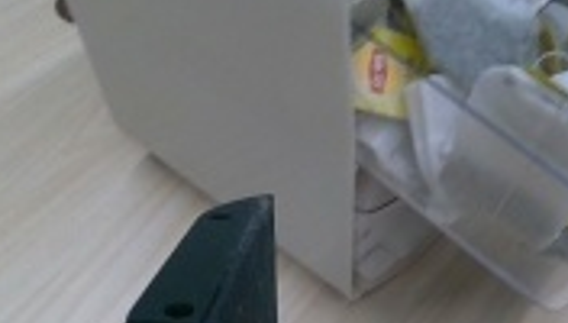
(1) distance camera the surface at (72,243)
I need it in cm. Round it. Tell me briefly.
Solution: Depth: 36 cm.
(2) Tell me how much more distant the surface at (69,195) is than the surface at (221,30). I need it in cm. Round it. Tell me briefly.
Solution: That's about 14 cm.
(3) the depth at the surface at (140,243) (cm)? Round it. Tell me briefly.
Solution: Looks like 35 cm.
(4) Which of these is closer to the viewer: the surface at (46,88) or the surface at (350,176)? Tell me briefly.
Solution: The surface at (350,176), it seems.
